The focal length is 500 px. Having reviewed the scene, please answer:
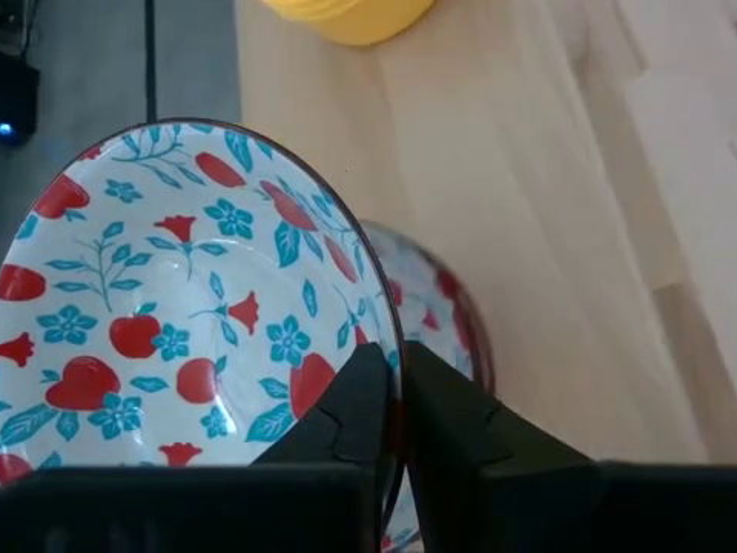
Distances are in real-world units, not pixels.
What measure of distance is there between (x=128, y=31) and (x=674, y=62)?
109.52 inches

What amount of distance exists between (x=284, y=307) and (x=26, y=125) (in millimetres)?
3388

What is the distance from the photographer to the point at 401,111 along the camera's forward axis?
0.881 ft

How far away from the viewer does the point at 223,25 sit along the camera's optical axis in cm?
206.7

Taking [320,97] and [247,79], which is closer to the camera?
[320,97]

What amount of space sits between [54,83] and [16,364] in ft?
10.99

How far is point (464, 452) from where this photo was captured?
6.3cm

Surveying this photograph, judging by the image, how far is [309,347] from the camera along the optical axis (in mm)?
131

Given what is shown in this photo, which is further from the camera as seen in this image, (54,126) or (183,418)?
(54,126)

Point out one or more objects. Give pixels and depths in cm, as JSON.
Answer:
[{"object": "flowered bowl", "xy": [186, 314], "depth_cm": 14.8}]

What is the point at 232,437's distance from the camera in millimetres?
141

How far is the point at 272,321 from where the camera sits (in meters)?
0.14

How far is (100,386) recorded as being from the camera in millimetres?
144

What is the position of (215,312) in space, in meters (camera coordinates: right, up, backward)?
(-0.045, -0.011, -0.146)

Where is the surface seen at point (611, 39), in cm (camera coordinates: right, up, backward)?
(17.7, 17.2, -36.7)

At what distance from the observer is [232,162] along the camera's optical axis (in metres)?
0.12

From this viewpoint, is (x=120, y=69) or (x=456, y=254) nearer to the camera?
(x=456, y=254)

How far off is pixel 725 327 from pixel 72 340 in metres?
0.33
